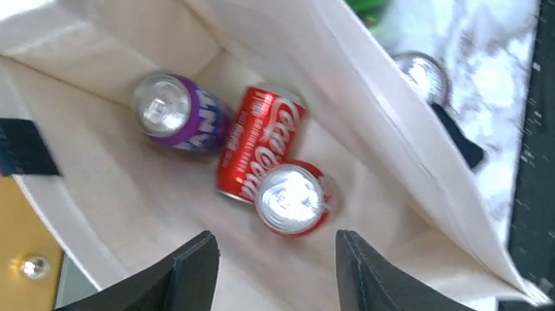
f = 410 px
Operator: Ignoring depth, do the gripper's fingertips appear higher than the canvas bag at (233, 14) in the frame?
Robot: No.
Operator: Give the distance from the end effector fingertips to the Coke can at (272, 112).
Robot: 25.1 centimeters.
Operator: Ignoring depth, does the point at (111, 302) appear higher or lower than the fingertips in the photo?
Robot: Lower.
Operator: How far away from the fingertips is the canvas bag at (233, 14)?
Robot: 24.7 centimeters.
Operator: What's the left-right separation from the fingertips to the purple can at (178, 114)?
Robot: Left: 9.1 centimeters.
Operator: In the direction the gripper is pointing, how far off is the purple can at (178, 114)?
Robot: 19.1 centimeters.
